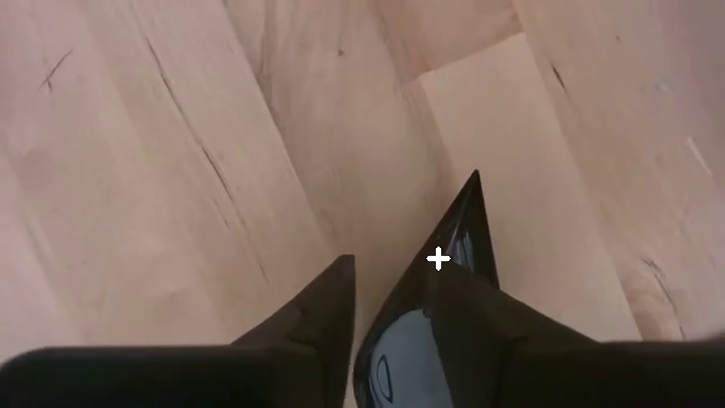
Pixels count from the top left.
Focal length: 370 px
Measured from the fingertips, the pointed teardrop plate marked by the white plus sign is 1.5 cm away.
